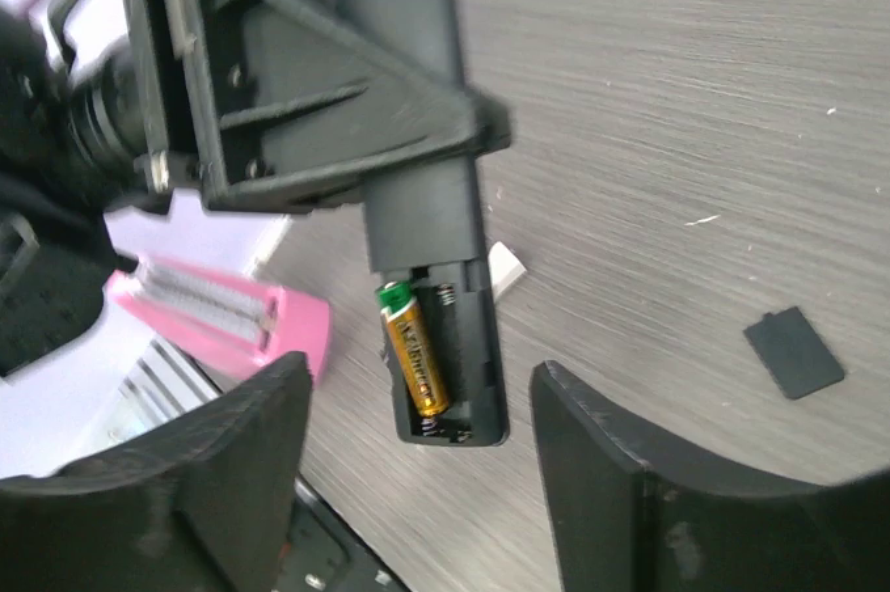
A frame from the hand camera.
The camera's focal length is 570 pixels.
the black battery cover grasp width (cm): 4
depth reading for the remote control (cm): 16
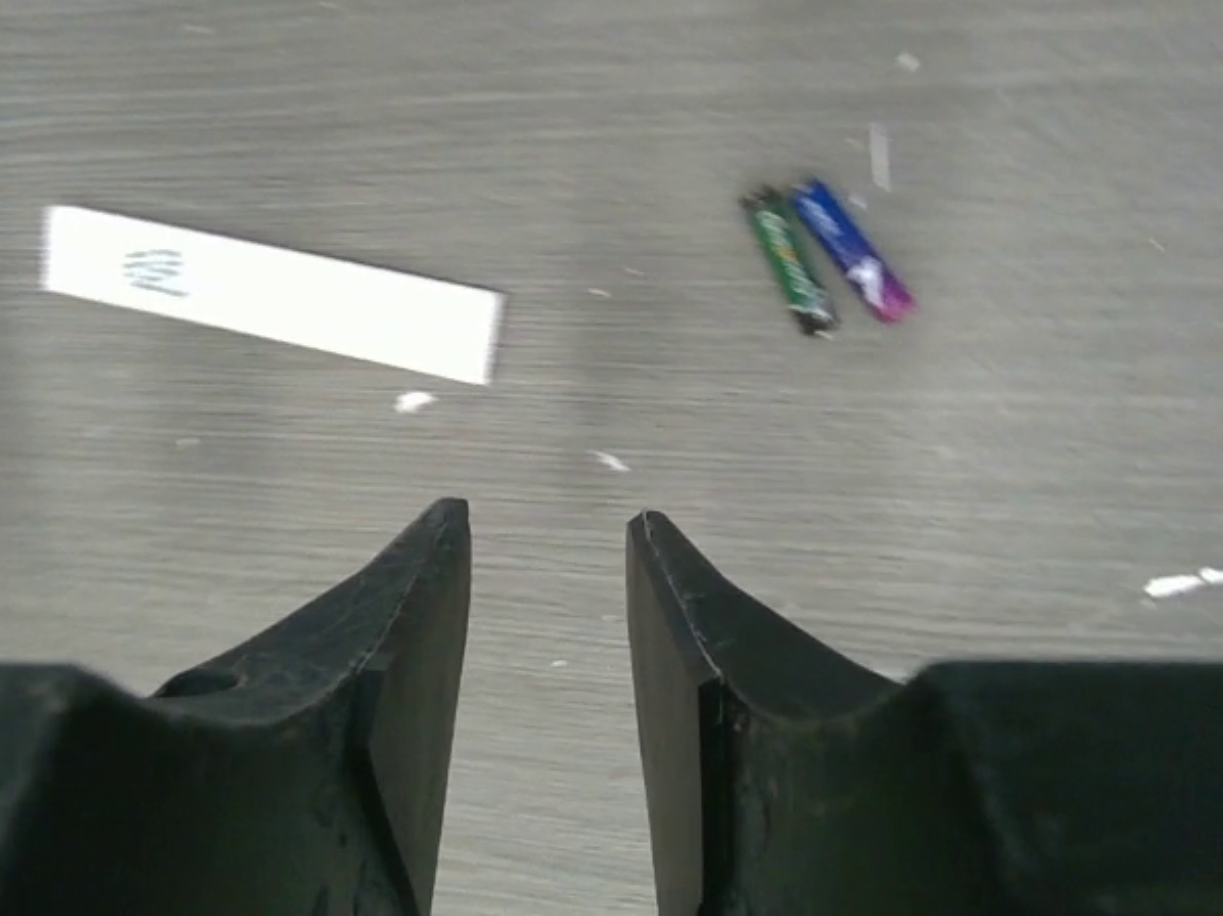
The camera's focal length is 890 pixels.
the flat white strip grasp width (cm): 3
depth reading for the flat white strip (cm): 28
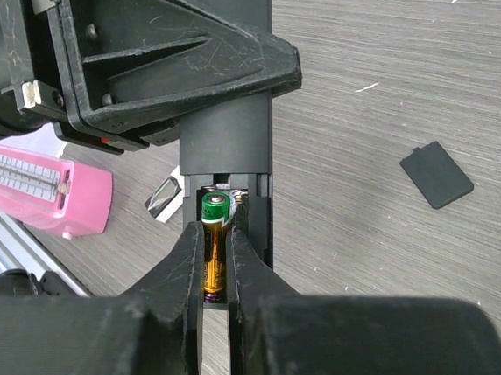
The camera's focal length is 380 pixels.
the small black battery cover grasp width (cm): 4
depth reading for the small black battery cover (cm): 34
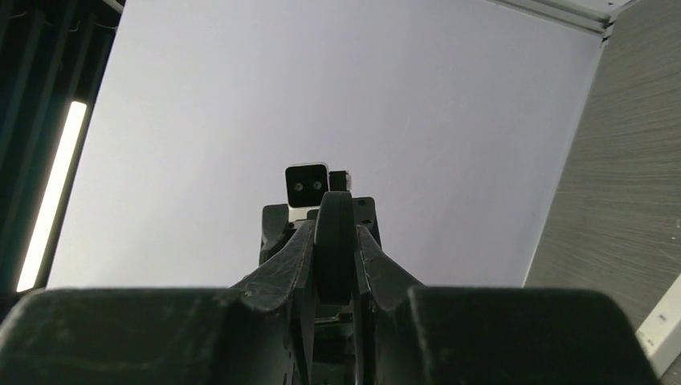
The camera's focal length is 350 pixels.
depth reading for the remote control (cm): 13
